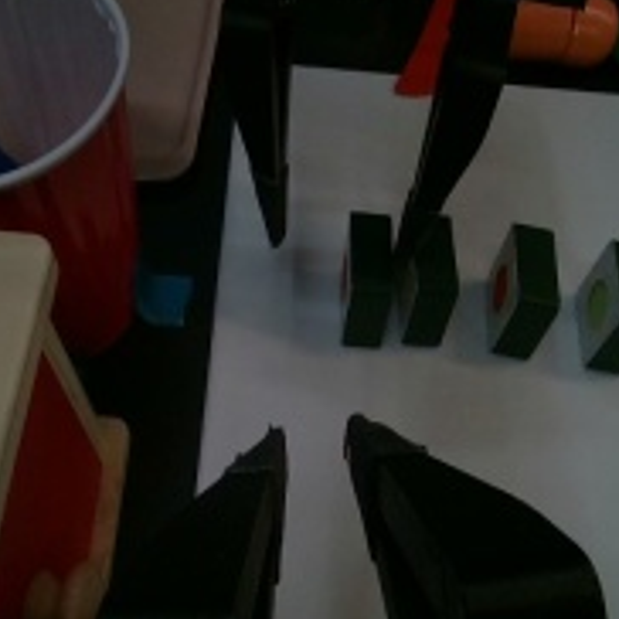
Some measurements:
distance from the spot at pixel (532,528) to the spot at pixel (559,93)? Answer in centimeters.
About 34.0 centimeters
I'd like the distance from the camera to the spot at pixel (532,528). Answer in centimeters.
About 8.0 centimeters
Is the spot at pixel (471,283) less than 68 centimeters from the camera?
Yes
